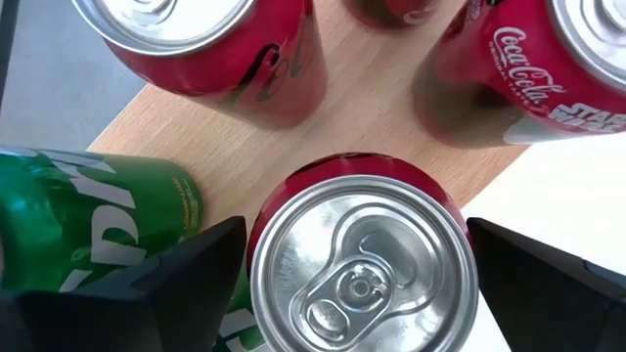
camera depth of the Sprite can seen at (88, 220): 107 millimetres
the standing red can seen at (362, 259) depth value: 80 millimetres
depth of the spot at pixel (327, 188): 81 millimetres
